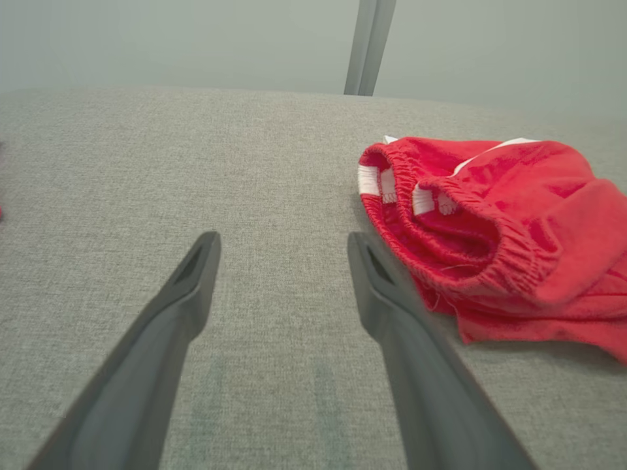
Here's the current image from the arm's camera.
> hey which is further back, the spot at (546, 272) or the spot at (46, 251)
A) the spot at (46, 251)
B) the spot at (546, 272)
A
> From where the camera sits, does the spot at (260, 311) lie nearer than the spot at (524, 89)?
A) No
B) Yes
B
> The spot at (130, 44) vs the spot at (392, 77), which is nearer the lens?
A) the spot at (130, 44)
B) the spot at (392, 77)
A
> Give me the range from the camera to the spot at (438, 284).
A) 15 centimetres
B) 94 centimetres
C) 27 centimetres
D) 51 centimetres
A
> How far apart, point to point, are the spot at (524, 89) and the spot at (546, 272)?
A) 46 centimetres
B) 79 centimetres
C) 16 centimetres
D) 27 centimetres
B
